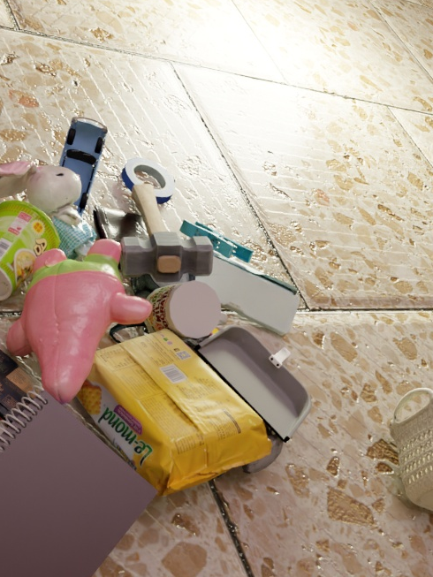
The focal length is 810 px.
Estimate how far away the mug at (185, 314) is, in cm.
109.1
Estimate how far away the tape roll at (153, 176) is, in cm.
136.0
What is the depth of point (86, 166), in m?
1.172
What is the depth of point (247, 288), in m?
1.238
